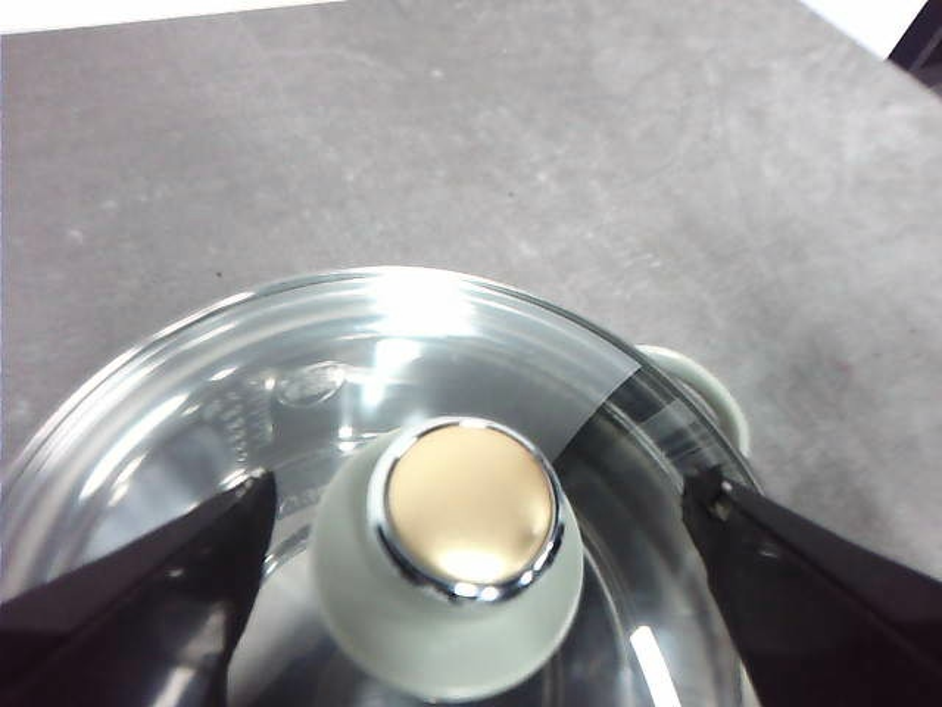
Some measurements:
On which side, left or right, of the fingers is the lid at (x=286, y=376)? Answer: left
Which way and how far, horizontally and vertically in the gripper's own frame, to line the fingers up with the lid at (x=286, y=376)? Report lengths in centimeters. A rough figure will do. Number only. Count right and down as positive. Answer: (-7, 2)
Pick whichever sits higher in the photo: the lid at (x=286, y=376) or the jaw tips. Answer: the lid at (x=286, y=376)
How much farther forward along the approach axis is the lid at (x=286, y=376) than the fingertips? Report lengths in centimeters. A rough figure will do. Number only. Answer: 11
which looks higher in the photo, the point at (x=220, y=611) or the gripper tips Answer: the gripper tips
